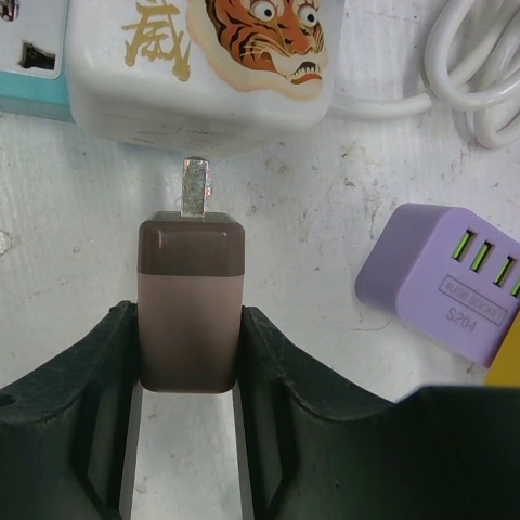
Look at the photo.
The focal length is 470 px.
- From which side of the photo should a sideways-moving cover start so that the purple power strip stays visible longer than the brown plug, left or right?
- left
- If you traced a finger across the picture starting from its right side, would it hit the brown plug after the purple power strip?
- yes
- If pixel size alone were used to judge real size, would that method underestimate or overestimate the brown plug relative to the purple power strip?
- overestimate
